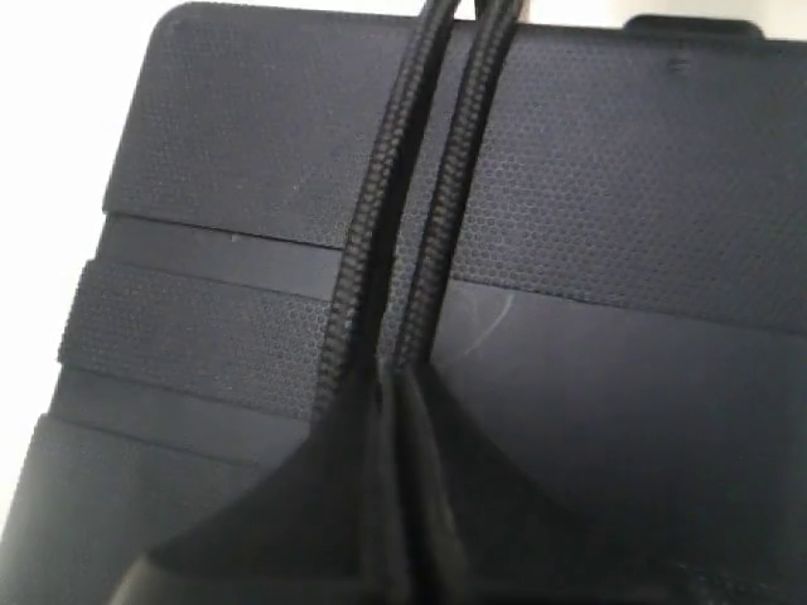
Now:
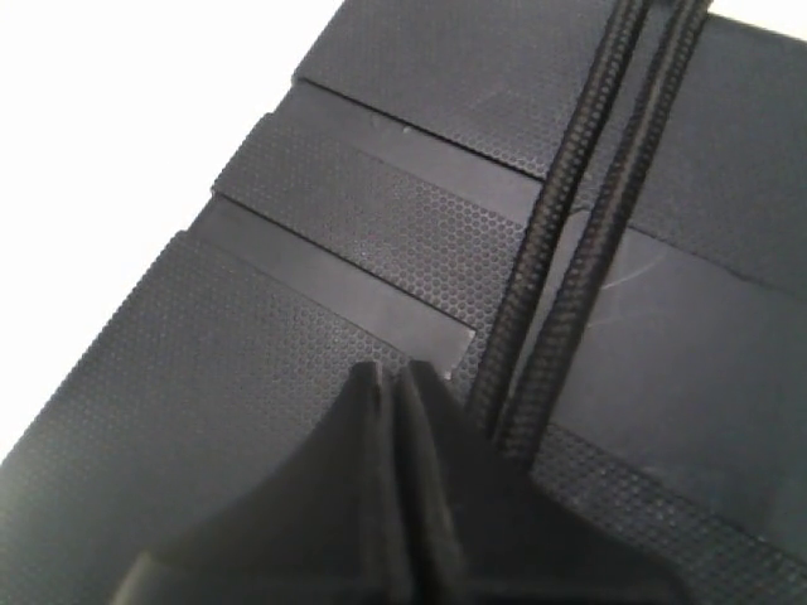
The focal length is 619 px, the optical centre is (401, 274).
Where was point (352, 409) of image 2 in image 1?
on the gripper
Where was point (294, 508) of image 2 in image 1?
on the gripper
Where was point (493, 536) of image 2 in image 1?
on the gripper
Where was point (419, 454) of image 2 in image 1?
on the gripper
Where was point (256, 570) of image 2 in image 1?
on the gripper
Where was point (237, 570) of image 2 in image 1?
on the gripper
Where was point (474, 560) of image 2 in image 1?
on the gripper
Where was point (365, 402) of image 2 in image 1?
on the gripper
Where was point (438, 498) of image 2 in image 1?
on the gripper
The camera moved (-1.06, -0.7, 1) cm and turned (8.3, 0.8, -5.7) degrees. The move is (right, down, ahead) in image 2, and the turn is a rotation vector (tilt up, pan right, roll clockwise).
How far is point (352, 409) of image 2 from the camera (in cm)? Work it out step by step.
Same point in image 1: it moves with the camera, so can't triangulate
Depth ≈ 9.6 cm
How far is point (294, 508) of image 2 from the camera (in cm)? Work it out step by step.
Same point in image 1: it moves with the camera, so can't triangulate
Depth ≈ 6.8 cm
